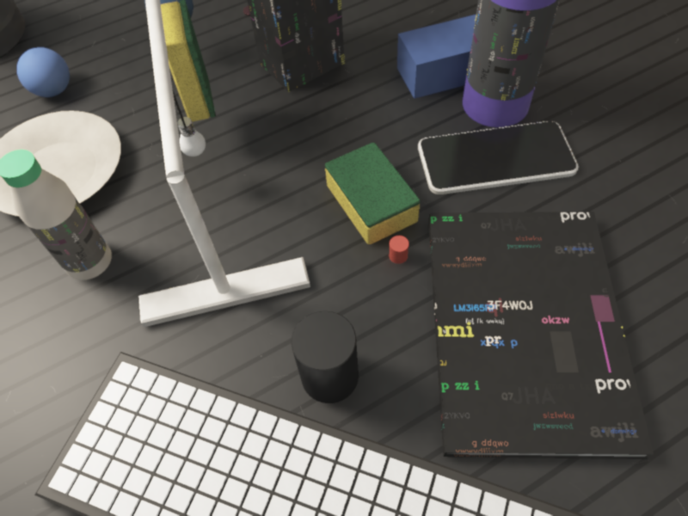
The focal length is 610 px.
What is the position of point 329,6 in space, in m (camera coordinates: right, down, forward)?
(-0.016, -0.281, 0.678)

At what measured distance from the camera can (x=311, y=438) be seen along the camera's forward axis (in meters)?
0.49

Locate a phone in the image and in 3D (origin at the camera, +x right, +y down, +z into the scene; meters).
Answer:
(496, 157), at (0.164, -0.108, 0.651)

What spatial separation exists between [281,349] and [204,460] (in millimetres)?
117

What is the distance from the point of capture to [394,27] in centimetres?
78.9

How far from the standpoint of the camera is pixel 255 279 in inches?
22.80

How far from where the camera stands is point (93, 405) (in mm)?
517

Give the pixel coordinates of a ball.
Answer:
(43, 72)

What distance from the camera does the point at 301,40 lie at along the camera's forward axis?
2.257 ft

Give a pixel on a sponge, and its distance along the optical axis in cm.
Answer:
(371,193), 59.9 cm

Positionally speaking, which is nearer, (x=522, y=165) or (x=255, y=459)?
(x=255, y=459)

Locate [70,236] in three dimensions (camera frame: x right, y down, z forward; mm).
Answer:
(-247, -19, 548)

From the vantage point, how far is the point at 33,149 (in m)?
0.69

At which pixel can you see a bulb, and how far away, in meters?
[190, 138], 0.586 meters

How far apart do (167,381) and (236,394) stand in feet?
0.20

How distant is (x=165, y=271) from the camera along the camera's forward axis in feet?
1.98

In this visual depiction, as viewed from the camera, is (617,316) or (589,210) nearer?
(617,316)

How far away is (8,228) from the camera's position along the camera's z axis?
0.64 metres

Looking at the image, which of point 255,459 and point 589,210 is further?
point 589,210

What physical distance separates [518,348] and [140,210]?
0.41 m

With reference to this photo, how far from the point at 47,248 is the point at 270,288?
0.21 metres
